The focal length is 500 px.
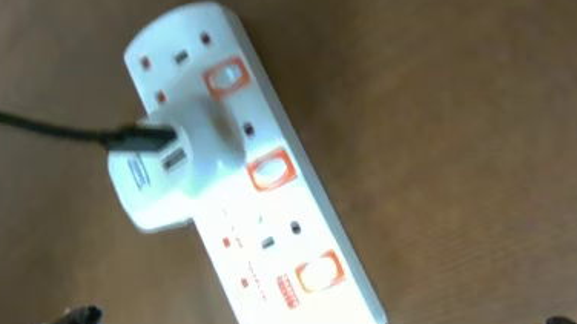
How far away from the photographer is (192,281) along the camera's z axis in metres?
0.30

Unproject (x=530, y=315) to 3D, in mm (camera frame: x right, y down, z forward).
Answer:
(110, 70, 219)

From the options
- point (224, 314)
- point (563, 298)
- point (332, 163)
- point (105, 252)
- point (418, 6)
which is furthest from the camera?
point (105, 252)

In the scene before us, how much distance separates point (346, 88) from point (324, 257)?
0.09 meters

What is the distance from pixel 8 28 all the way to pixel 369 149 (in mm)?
290

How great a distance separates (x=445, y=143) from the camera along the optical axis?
23.6 cm

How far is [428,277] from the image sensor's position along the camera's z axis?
0.788 ft

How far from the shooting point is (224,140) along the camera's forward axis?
9.20 inches

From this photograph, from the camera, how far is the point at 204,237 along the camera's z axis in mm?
267

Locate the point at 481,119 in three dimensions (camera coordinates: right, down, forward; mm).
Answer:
(91, -20, 229)

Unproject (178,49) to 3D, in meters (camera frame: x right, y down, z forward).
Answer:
(-0.058, -0.060, 0.272)

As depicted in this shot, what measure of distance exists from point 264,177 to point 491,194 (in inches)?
4.30

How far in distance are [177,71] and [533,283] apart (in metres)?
0.21

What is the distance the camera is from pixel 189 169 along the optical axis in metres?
0.23

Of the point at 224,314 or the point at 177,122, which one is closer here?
the point at 177,122

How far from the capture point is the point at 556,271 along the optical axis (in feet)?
0.70

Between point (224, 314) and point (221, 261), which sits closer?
point (221, 261)

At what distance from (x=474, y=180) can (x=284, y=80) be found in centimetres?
11.4

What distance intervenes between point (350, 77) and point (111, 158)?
4.99 inches

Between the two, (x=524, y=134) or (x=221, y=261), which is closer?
(x=524, y=134)

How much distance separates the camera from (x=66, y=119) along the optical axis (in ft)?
1.15

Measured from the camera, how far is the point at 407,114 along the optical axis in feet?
0.80

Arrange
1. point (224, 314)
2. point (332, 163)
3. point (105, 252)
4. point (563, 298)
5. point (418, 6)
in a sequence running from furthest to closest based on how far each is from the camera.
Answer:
point (105, 252) > point (224, 314) > point (332, 163) > point (418, 6) > point (563, 298)
